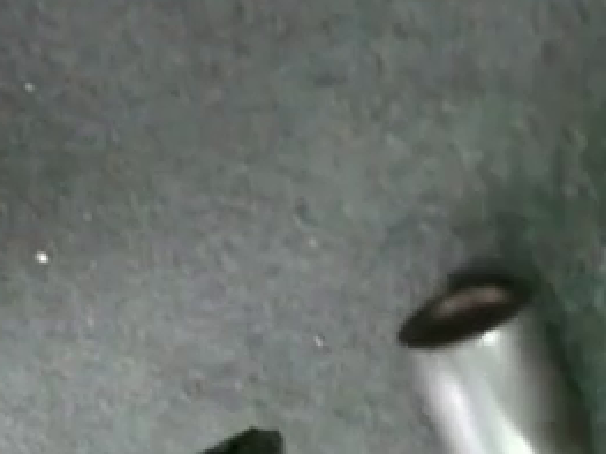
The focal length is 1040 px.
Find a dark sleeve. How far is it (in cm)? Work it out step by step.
Position in the image: (501, 422)
Edges: (446, 446), (580, 391)
Span in the image = √((580 − 446)² + (446 − 391)²) = 145 px
Physical span ≈ 2.2 cm
Distance from the camera = focal length × physical span / span in the image = 1040 × 2.2 / 145 = 15.8 cm
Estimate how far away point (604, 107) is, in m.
0.134
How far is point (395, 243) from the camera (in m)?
0.152
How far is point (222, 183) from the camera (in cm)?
15.5
